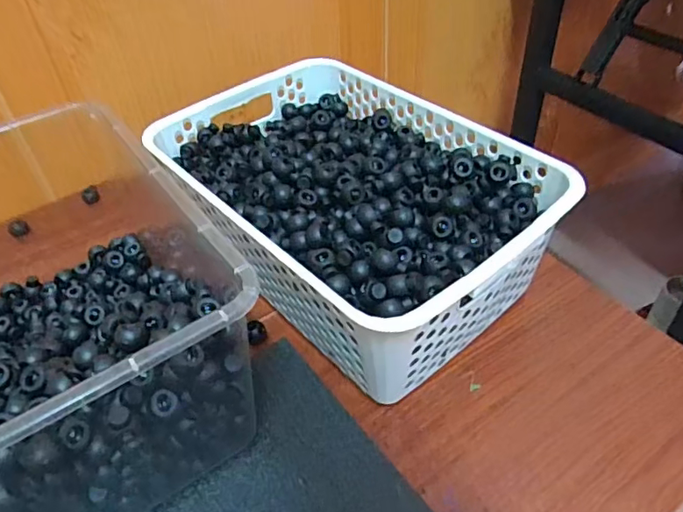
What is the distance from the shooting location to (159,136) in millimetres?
472

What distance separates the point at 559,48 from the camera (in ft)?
3.163

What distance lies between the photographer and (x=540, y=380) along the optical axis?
0.403 meters

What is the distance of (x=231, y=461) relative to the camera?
0.359 meters

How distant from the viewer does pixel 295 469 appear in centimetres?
35.5

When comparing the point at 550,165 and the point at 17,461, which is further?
the point at 550,165

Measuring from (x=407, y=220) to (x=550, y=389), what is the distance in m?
0.164

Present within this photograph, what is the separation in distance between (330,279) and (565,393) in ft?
0.643

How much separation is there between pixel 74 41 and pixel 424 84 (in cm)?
47.6

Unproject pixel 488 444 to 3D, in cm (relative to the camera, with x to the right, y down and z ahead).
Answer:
(10.0, 12.7, 36.9)

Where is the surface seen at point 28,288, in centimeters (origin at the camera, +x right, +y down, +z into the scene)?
(-26.8, 2.8, 47.4)

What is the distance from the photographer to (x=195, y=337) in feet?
0.833

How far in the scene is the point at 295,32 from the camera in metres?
0.645

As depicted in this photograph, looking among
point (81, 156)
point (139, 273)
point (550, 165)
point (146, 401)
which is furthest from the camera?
point (81, 156)

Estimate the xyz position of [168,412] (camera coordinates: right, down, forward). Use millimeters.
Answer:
(-91, 83, 291)

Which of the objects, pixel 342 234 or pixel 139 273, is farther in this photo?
pixel 139 273

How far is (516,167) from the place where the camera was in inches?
16.74

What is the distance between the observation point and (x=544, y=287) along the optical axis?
1.499 feet

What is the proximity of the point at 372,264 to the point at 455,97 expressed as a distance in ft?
1.956

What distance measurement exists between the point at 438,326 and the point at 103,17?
0.436m

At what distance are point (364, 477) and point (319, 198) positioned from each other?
0.197 meters

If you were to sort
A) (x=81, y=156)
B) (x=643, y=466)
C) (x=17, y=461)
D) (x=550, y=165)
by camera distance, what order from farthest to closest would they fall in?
(x=81, y=156) > (x=550, y=165) > (x=643, y=466) > (x=17, y=461)

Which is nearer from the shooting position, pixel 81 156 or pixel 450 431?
pixel 450 431
